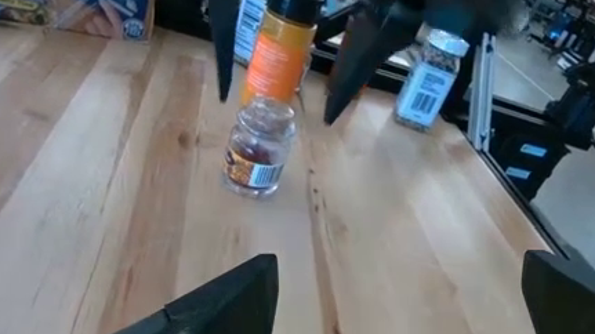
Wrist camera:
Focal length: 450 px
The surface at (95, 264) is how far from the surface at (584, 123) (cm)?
Approximately 69.6 cm.

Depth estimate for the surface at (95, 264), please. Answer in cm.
Approximately 23.2 cm.

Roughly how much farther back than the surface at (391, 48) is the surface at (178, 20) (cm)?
Approximately 25.6 cm.

